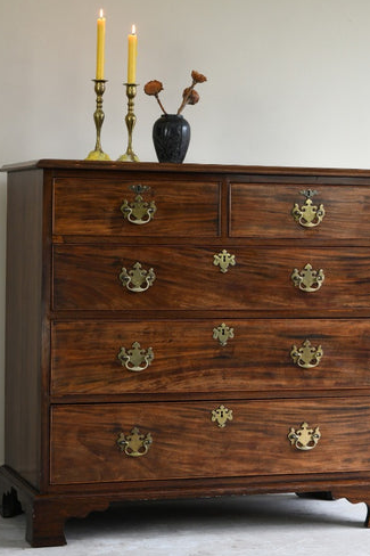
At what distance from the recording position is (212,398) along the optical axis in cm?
323

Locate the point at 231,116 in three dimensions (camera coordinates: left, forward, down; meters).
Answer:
(-0.16, 3.83, -0.56)

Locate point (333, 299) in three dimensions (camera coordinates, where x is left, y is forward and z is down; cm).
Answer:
(-45, 331, 6)

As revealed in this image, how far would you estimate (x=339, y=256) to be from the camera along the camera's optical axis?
3.31 meters

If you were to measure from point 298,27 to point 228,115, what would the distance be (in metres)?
0.41

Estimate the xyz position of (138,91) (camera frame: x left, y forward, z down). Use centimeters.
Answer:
(16, 372, -63)

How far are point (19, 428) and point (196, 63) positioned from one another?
4.51ft

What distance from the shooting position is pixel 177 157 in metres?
3.36

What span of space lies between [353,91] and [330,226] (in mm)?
828

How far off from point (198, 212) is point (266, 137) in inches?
30.4

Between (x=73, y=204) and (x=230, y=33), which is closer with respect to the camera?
(x=73, y=204)

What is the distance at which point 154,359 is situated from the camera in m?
3.18

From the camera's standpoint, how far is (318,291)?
330cm

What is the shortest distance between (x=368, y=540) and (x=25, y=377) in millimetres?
1124

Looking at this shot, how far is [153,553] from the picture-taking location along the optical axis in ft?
10.1

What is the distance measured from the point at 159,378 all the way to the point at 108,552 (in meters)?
0.51

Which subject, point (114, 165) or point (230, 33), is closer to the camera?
point (114, 165)

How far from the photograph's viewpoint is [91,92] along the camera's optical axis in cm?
371

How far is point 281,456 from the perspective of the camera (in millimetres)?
3293

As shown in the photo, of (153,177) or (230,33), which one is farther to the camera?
(230,33)

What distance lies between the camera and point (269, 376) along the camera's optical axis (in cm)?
328
